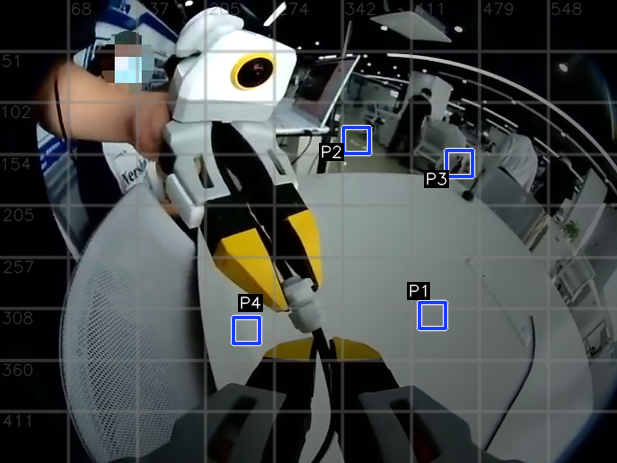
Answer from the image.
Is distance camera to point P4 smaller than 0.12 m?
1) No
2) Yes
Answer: 1
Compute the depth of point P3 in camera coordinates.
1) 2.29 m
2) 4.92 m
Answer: 1
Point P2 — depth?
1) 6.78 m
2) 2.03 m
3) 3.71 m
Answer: 3
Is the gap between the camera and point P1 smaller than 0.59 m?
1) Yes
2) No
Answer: 1
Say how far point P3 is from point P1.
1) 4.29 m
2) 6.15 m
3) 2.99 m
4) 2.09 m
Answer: 3
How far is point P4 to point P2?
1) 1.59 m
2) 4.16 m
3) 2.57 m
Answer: 2
